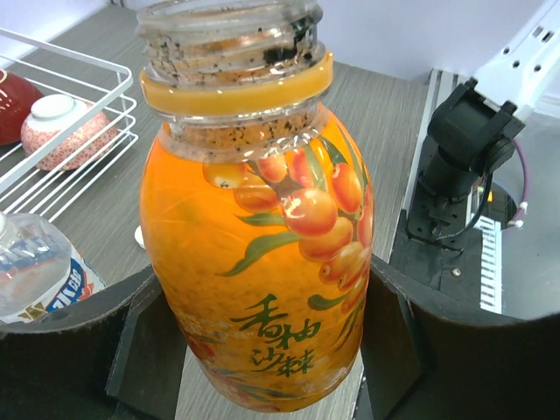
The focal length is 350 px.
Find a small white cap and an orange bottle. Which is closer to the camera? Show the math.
Small white cap: at (51, 107), depth: about 41.9 cm
Orange bottle: at (257, 192), depth: about 7.2 cm
Compare the depths: 7.2 < 41.9
Answer: orange bottle
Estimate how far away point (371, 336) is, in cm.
11.0
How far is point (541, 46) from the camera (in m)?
0.31
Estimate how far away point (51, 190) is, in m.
0.43
